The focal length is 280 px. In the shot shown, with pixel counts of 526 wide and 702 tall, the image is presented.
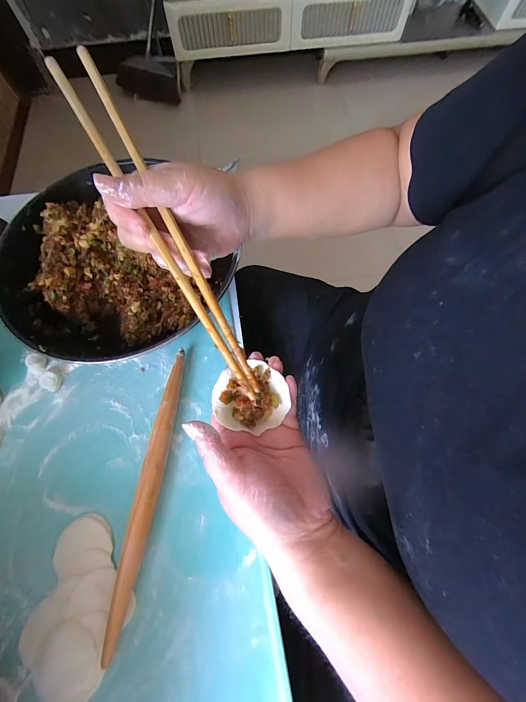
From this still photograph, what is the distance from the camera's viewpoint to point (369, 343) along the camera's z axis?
21.6cm

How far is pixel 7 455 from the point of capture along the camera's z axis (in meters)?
0.353

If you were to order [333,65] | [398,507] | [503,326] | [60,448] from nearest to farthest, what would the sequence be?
[503,326], [398,507], [60,448], [333,65]

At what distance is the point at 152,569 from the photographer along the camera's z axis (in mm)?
302

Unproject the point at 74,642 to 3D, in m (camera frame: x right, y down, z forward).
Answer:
(-0.187, 0.288, 0.274)

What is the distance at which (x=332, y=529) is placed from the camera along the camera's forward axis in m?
0.186

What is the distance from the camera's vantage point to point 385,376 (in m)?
0.195

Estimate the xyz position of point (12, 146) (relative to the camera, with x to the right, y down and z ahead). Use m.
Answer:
(-1.356, -1.108, 1.495)

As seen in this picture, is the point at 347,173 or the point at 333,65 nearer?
the point at 347,173

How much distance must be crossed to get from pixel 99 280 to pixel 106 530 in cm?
32.5

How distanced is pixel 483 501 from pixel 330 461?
16.2cm

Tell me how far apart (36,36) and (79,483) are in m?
2.444

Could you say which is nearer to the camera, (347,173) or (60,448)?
(347,173)

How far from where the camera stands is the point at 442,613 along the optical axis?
0.149 m

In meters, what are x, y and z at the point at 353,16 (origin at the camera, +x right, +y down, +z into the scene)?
(0.426, -1.565, 1.292)

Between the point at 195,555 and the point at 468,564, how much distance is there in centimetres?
27.8

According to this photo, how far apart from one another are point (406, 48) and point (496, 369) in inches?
85.79

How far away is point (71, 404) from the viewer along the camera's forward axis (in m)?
0.375

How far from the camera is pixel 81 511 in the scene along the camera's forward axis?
1.080 ft

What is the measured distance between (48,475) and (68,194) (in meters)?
0.387

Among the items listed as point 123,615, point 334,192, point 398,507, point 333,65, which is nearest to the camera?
point 398,507

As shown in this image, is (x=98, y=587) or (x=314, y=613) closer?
(x=314, y=613)

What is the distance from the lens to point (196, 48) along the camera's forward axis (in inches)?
56.33
